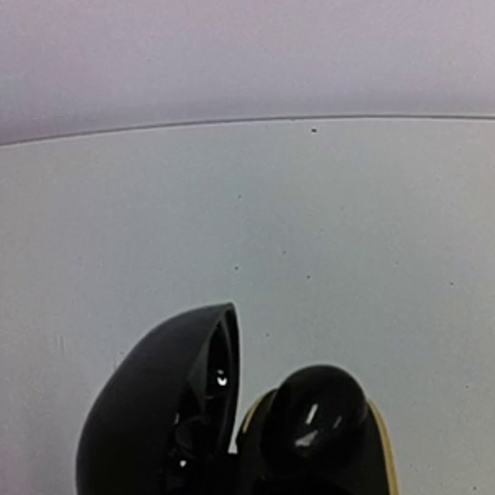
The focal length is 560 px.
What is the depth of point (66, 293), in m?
0.39
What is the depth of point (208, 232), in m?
0.46
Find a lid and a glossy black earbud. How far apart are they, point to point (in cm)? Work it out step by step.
Lid: at (157, 430), depth: about 7.3 cm
Glossy black earbud: at (317, 412), depth: about 8.3 cm
Offset in the image plane: about 2.2 cm
Depth offset = 8.3 - 7.3 = 1.0 cm
Straight-line distance = sqrt(offset in the image plane^2 + depth offset^2) = sqrt(2.2^2 + 1.0^2) = 2.4 cm
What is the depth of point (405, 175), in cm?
56.5
